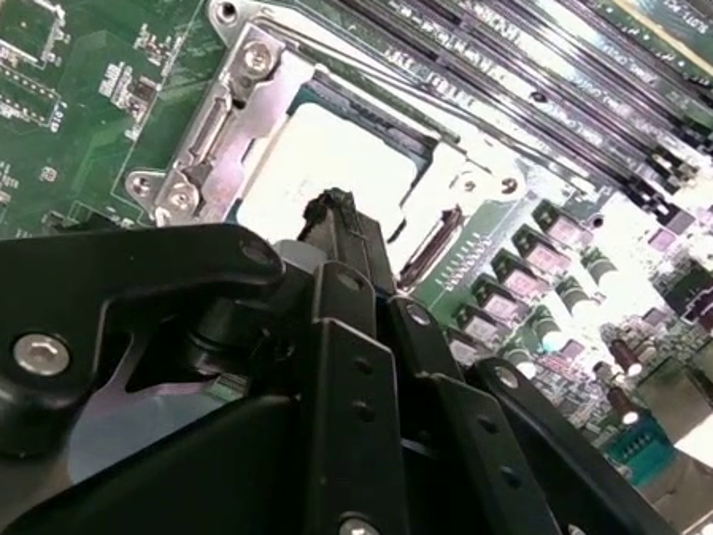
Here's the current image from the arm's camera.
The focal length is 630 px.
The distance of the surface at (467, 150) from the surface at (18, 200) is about 137 millimeters.
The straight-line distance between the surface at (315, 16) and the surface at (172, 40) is 39 millimeters.
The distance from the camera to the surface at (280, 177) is 179 millimeters.
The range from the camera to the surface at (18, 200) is 186 millimeters.
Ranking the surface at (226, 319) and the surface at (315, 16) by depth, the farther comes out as the surface at (315, 16).
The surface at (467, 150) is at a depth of 185 millimeters.
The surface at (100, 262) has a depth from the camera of 89 millimeters.
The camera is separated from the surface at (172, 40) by 166 millimeters.
